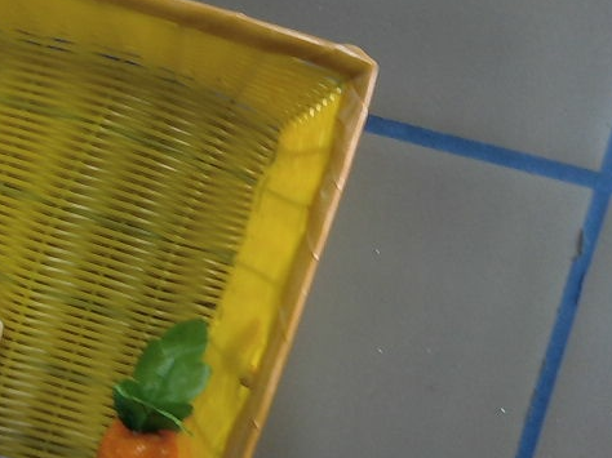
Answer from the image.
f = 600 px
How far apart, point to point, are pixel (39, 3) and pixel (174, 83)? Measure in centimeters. 8
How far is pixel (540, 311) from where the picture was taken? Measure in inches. 14
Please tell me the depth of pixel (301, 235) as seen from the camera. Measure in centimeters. 28
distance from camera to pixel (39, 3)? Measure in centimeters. 28
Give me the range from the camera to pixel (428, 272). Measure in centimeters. 34
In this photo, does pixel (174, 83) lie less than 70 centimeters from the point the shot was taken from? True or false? True.
